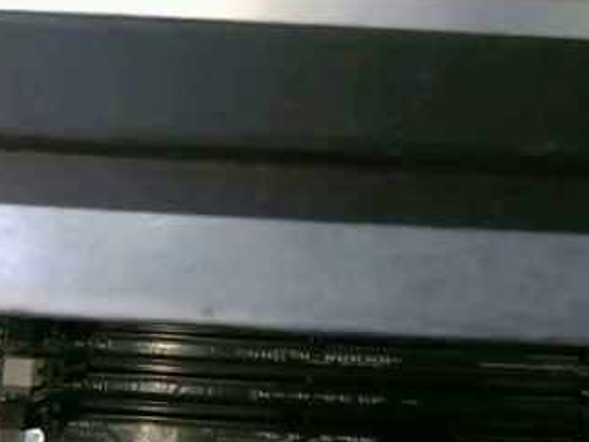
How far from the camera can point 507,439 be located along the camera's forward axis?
18.4 cm

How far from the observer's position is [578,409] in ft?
0.597

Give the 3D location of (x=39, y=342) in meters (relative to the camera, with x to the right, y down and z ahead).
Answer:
(-0.061, 0.029, 0.184)

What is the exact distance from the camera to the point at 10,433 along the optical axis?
19.8 cm

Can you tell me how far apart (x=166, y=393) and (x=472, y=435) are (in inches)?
3.10

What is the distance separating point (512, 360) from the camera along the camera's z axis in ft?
0.608

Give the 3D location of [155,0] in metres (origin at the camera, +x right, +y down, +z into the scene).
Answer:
(-0.043, -0.069, 0.227)

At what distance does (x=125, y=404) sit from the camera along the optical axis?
19.5cm

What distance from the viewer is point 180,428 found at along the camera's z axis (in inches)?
7.63

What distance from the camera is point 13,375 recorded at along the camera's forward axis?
0.592ft

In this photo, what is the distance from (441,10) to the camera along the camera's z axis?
220 mm

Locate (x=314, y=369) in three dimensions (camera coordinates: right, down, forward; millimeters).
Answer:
(6, 38, 190)

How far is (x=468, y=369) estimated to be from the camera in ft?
0.606
